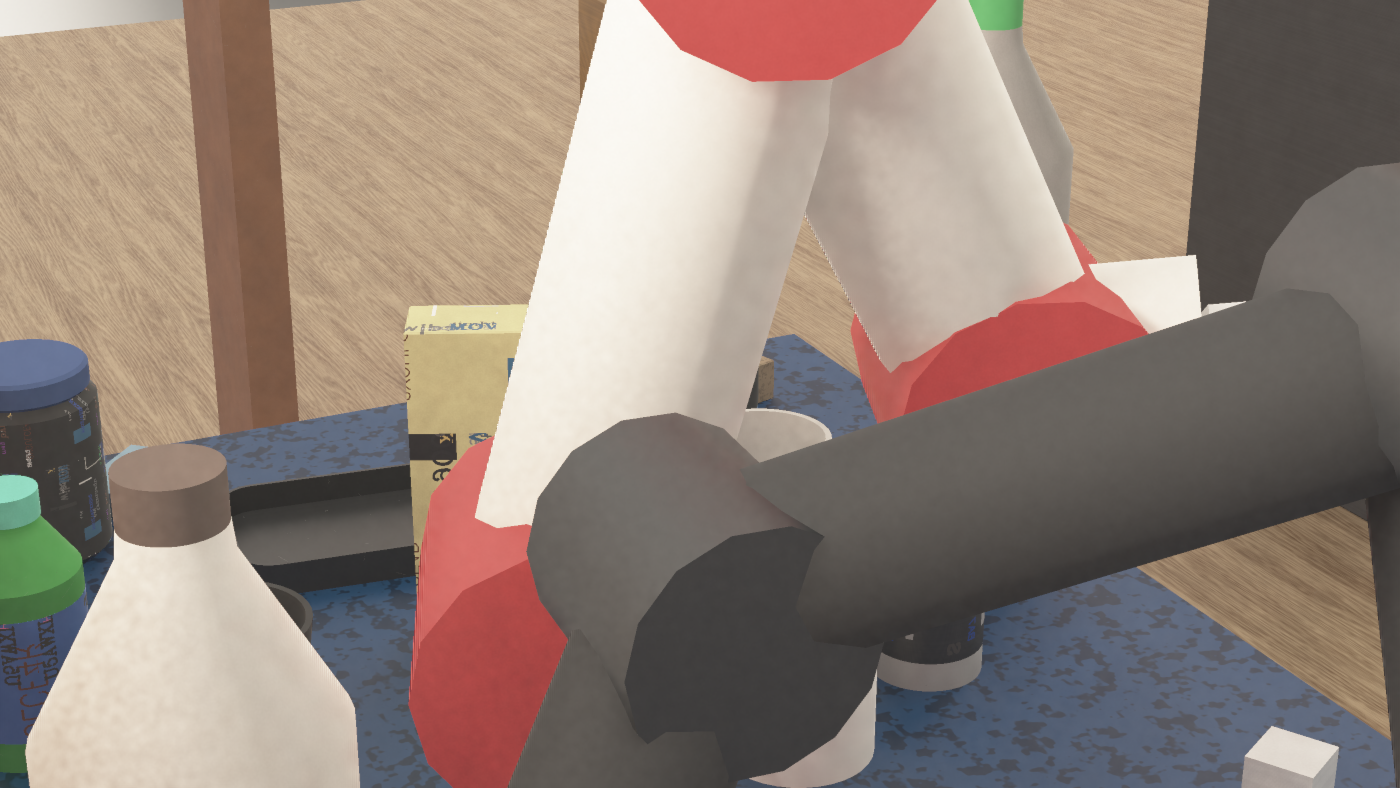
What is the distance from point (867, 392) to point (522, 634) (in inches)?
8.06

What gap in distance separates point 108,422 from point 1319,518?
1.63 metres

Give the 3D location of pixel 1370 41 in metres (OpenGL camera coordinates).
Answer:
(0.799, 0.420, -2.697)

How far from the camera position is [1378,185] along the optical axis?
501 mm

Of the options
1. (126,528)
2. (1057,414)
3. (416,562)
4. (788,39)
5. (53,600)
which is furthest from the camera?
(416,562)

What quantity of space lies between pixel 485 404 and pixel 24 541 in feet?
0.71

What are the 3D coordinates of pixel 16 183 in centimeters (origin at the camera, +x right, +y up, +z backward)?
(-125.8, 38.7, -416.2)

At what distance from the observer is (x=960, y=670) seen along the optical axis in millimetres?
1098

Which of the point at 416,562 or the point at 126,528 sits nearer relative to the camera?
the point at 126,528

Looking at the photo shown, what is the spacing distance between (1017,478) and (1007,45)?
2.092 ft

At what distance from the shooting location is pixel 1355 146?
2751mm

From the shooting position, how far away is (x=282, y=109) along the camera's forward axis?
15.213ft

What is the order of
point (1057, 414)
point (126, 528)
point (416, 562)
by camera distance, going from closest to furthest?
1. point (1057, 414)
2. point (126, 528)
3. point (416, 562)

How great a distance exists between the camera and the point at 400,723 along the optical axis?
106.8 centimetres

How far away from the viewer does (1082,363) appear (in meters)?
0.51

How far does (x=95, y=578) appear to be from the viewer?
3.955 feet

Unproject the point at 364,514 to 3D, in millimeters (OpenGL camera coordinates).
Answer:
(-189, -68, -1272)

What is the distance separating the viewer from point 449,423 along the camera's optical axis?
1067 millimetres

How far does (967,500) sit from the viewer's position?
504 millimetres

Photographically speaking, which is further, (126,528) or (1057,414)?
(126,528)

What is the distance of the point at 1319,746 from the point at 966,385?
1.066ft

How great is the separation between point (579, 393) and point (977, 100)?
0.16 m
